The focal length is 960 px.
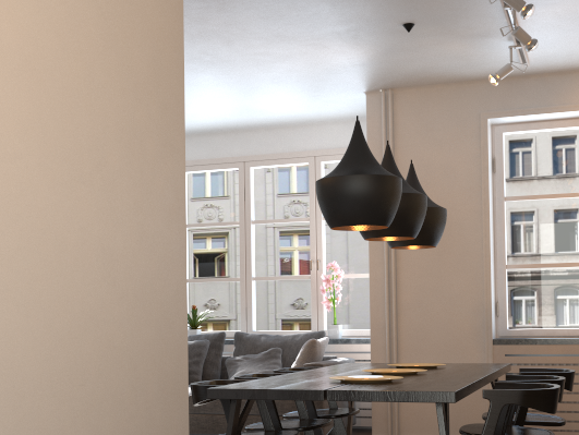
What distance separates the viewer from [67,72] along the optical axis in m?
2.10

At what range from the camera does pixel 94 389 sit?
213 centimetres

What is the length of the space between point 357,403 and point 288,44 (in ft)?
10.9

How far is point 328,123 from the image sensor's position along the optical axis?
29.3 feet

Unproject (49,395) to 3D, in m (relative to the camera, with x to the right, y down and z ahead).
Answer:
(-0.50, 0.37, 1.95)

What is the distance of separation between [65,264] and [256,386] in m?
2.39

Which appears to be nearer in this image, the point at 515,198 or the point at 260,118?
the point at 515,198

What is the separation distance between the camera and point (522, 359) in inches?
286

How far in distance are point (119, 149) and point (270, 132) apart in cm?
680

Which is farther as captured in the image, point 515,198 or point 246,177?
point 246,177

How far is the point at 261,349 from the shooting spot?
8177 millimetres

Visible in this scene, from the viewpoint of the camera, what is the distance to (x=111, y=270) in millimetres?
2241

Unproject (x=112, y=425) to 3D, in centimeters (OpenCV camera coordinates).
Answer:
(-41, 49, 220)

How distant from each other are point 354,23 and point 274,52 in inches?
30.6

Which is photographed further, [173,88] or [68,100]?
[173,88]

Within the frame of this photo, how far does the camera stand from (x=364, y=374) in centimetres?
518

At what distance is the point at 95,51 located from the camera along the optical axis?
2.23 meters

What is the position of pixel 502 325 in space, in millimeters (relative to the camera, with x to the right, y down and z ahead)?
(1651, 844, 7573)

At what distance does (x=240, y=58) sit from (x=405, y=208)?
2150 millimetres

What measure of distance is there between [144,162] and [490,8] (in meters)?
3.89

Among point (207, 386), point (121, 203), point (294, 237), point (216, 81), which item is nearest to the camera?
point (121, 203)

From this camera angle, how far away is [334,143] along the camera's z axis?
29.2 feet

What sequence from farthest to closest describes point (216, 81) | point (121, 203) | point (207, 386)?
point (216, 81) → point (207, 386) → point (121, 203)
